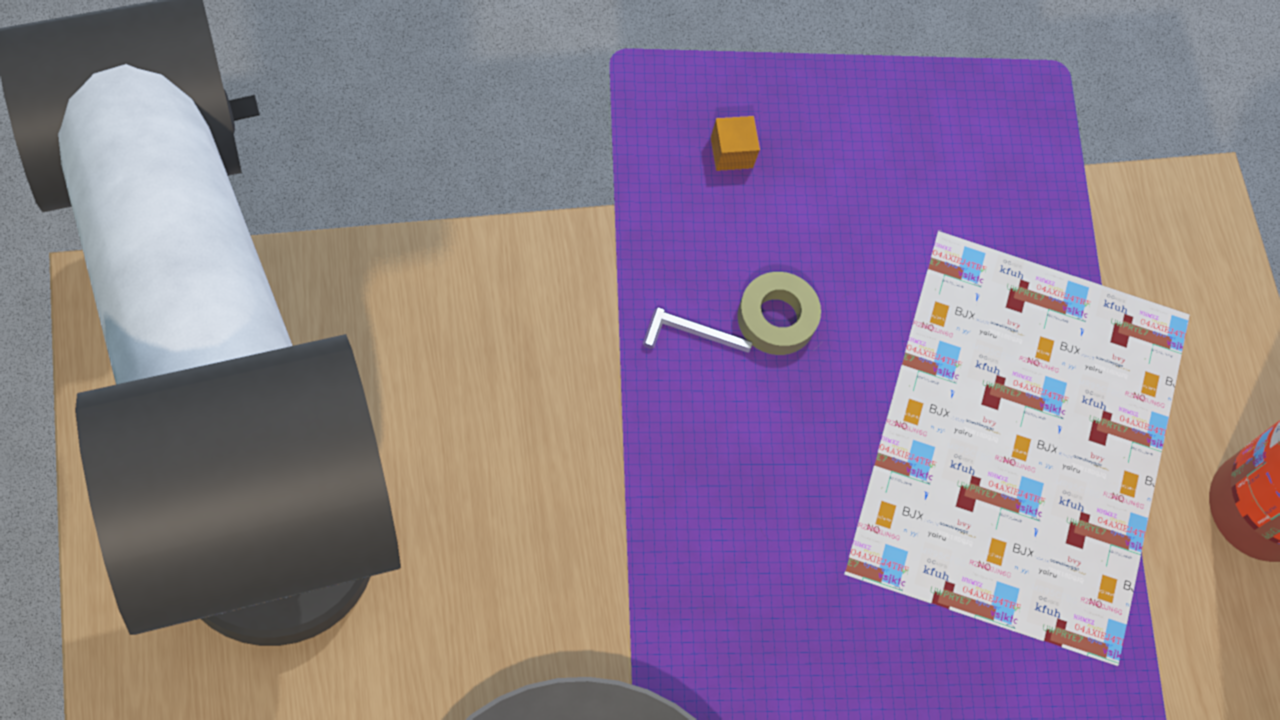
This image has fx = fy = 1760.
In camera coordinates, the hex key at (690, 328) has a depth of 1.34 metres.
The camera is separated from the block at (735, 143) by 1.38 metres.
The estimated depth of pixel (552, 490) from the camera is 1.29 metres.
